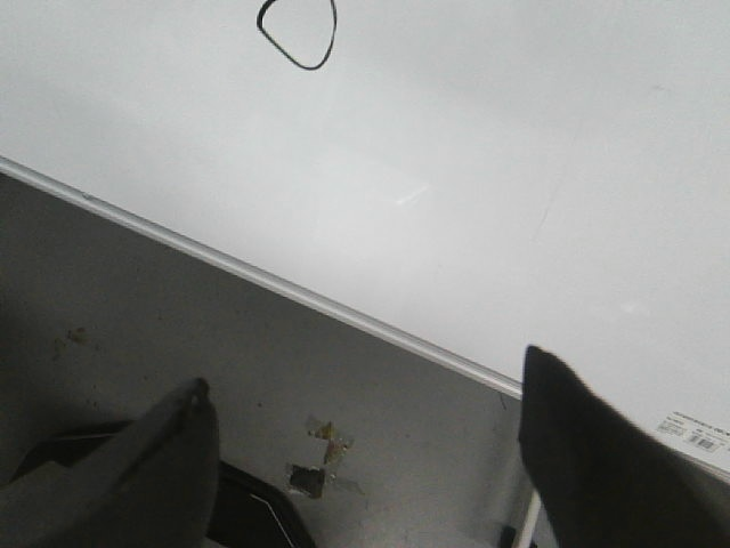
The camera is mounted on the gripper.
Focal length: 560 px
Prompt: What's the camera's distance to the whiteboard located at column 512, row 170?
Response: 35.6 centimeters

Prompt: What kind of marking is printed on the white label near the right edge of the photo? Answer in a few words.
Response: A barcode and small text

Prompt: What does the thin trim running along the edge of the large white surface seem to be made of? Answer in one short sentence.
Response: It seems to be made of silvery metal, perhaps aluminum.

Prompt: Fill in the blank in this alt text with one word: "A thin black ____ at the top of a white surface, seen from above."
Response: Loop

